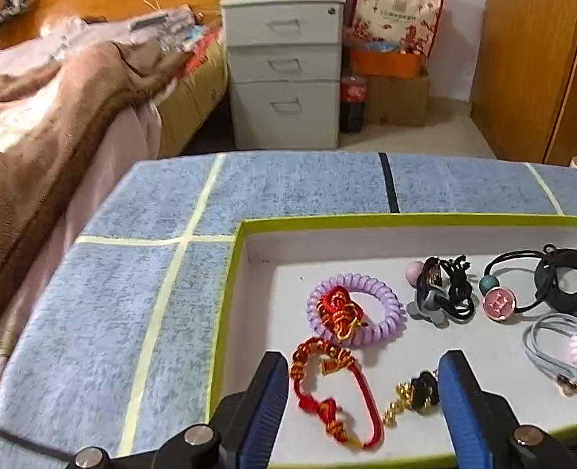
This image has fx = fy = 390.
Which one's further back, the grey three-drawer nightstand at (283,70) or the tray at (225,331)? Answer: The grey three-drawer nightstand.
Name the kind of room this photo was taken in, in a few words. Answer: A bedroom
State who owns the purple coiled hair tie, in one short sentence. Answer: The photo can't show who owns the purple coiled hair tie.
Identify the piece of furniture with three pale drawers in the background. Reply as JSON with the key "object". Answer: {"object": "drawer cabinet"}
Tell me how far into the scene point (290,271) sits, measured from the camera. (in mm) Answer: 247 mm.
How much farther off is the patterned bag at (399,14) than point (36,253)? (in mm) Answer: 836 mm.
